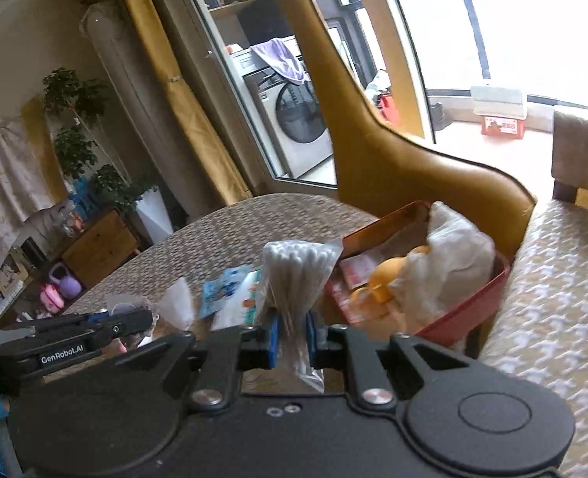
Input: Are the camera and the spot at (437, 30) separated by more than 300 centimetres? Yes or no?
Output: No
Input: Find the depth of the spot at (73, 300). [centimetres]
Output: 151.8
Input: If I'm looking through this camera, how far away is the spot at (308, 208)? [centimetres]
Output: 60.6
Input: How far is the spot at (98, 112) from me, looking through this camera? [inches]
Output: 56.9
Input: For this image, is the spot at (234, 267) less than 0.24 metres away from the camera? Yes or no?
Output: No
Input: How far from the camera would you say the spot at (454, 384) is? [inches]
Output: 2.2
